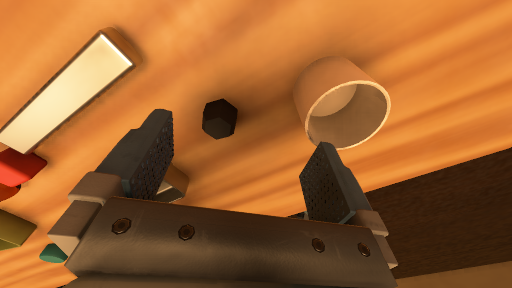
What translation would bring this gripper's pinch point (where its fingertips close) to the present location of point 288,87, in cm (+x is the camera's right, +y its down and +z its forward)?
(3.8, -5.5, 4.5)

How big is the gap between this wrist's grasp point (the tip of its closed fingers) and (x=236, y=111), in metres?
0.065

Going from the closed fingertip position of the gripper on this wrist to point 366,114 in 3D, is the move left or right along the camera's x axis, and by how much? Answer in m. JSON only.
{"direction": "right", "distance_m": 0.100}

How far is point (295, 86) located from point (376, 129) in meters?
0.074

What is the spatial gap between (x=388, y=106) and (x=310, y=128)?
58 mm

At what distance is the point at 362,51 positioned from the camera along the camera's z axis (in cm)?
15.7

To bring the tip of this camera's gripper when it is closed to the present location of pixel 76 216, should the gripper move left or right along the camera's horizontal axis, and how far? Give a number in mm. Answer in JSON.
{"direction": "left", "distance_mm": 48}

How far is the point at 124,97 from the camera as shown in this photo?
0.588 feet

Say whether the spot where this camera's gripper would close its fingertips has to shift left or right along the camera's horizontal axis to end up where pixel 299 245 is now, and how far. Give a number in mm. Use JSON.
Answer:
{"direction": "right", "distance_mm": 22}

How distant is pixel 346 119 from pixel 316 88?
0.199 feet

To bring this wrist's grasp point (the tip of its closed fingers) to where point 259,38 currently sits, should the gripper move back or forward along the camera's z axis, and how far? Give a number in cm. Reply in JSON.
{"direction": "forward", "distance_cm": 1.8}

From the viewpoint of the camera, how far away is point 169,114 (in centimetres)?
10.7

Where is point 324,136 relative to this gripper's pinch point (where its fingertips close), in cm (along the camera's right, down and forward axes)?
(6.8, -1.0, 3.7)

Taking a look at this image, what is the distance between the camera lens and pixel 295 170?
252 millimetres

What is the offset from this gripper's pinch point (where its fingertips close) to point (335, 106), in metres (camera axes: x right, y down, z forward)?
(0.086, -0.040, 0.056)

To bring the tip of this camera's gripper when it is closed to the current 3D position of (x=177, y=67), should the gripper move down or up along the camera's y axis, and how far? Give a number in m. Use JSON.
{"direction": "up", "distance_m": 0.068}

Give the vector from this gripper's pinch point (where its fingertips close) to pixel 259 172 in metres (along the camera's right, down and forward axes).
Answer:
(0.012, 0.035, 0.122)

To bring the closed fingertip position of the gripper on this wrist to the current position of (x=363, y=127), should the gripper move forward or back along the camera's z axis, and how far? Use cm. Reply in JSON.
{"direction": "forward", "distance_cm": 2.6}

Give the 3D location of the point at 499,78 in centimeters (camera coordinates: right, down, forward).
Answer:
(22.5, -6.0, 17.5)

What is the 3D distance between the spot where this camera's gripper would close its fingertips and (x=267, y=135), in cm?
8.5
